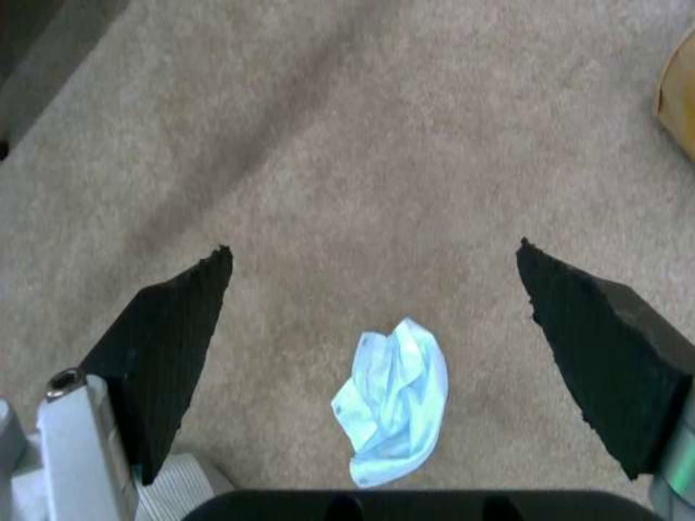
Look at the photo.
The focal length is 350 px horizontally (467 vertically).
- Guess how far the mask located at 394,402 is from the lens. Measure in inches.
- Roughly 12.3 inches.
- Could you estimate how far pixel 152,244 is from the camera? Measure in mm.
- Roughly 486 millimetres.
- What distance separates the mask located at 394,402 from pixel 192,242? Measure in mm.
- Roughly 305 millimetres.
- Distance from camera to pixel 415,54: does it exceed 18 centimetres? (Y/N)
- Y.
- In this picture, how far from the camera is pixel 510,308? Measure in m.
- Roughly 0.309 metres.
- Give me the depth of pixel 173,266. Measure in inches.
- Roughly 18.3 inches.
